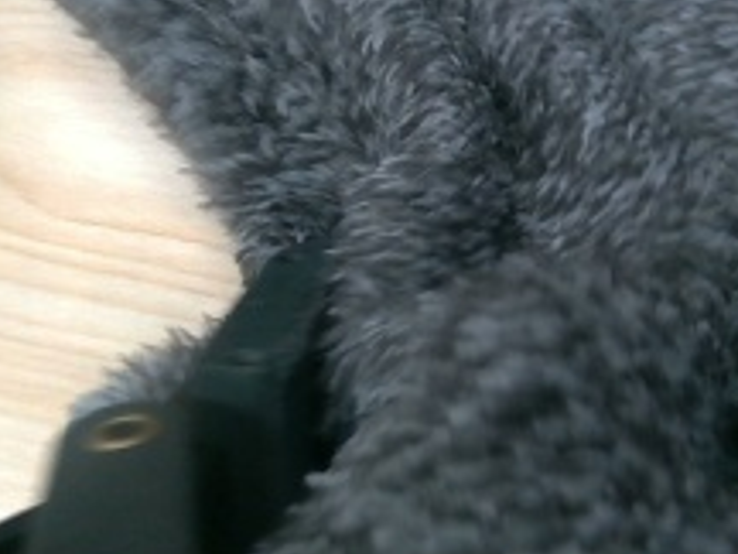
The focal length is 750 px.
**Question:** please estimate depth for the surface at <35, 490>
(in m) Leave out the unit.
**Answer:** 0.122

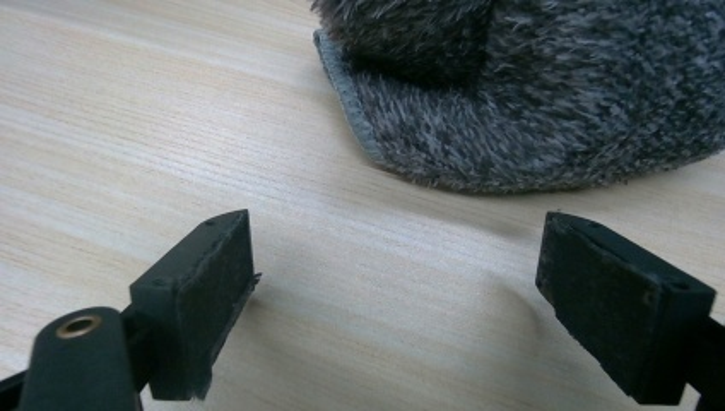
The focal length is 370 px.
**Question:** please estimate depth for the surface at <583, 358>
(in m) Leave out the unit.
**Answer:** 0.097

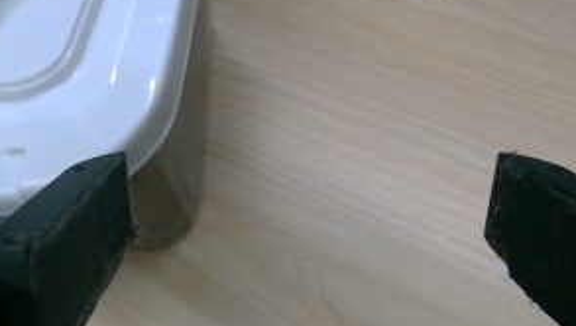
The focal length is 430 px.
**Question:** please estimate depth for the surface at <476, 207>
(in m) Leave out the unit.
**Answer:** 0.250

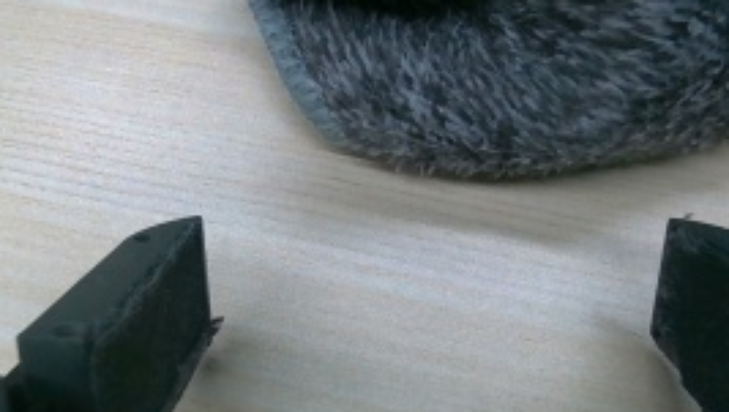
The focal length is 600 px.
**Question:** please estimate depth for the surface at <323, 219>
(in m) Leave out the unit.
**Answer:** 0.117

